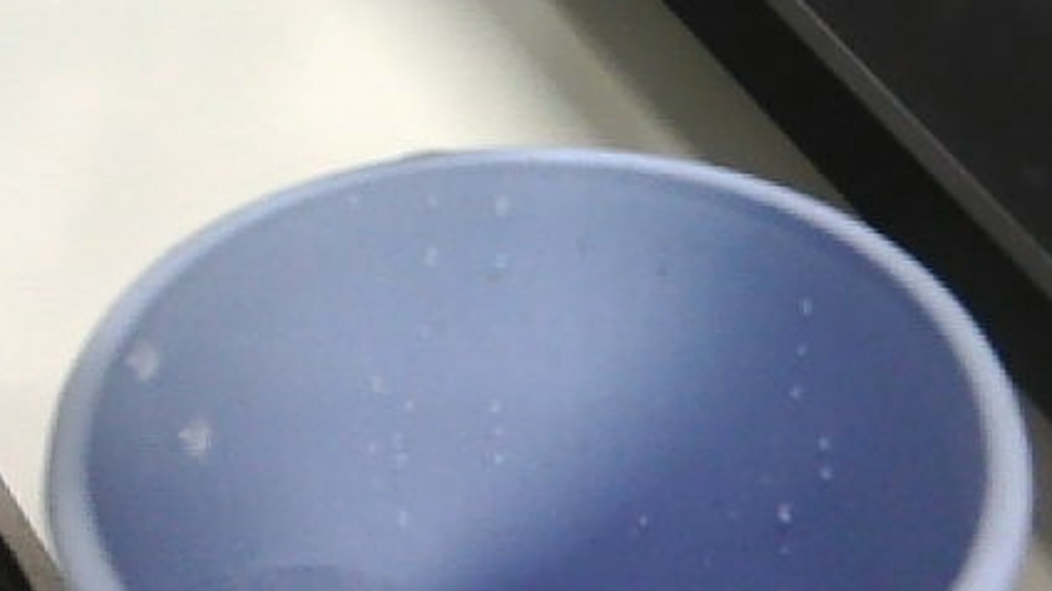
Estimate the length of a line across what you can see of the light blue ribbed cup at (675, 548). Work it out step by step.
True span: about 7.1 cm
Opposite edges: (58, 548), (1023, 548)
Span in pixels = 1023 - 58 = 965 px
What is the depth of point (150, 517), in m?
0.104
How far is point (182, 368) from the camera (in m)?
0.111
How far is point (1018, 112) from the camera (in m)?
0.321
